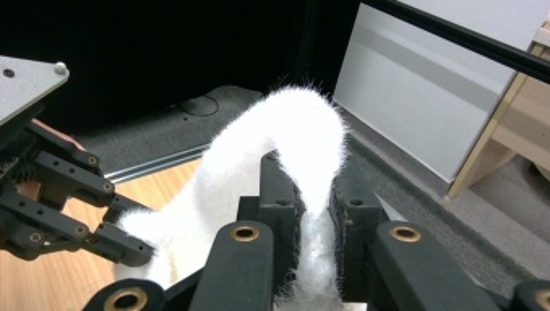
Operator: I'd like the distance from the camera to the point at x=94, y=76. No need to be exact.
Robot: Approx. 53 in.
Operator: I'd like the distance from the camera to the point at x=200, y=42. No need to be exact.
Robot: Approx. 60 in.
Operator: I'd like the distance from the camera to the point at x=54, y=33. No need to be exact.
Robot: Approx. 46 in.
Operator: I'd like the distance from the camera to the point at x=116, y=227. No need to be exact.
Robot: Approx. 9 in.
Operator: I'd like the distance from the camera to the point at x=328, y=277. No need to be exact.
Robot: Approx. 3 in.
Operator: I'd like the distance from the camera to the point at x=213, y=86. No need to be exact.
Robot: Approx. 68 in.
